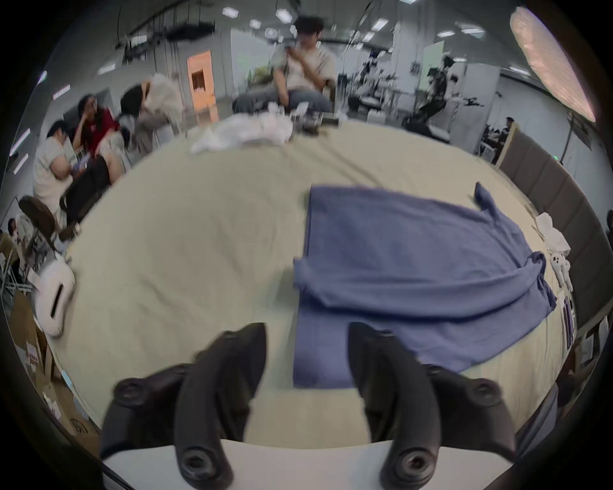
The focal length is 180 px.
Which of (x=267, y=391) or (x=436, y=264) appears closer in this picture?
(x=267, y=391)

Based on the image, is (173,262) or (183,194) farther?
(183,194)

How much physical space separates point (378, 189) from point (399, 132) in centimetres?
64.0

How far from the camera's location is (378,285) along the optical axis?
0.200 metres

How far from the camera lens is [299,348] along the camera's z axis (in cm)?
15.6

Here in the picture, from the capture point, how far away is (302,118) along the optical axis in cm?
53.9

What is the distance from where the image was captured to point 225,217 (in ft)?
0.870

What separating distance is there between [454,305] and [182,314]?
34.0 centimetres

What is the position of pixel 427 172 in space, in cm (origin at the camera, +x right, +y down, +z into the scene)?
(33.4, -20.4, 40.6)

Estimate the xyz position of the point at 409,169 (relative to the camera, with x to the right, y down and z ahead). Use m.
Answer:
(0.268, -0.198, 0.400)

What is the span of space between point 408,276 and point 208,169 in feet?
1.499

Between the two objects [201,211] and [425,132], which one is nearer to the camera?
[201,211]

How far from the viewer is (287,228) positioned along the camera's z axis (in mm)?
252

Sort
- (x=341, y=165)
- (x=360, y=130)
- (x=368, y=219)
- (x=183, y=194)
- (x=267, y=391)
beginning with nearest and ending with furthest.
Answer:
(x=267, y=391) → (x=368, y=219) → (x=183, y=194) → (x=341, y=165) → (x=360, y=130)

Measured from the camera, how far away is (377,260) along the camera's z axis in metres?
0.221

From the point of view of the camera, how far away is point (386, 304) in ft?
0.603

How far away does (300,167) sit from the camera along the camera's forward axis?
1.198ft

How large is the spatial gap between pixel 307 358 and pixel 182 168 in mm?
520

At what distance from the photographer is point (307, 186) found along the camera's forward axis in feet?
1.044

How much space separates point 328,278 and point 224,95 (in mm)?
7335

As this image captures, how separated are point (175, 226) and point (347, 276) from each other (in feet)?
0.924

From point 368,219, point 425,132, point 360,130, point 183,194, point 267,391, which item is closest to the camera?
point 267,391

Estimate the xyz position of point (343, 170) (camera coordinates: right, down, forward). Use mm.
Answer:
(77, -161, 362)
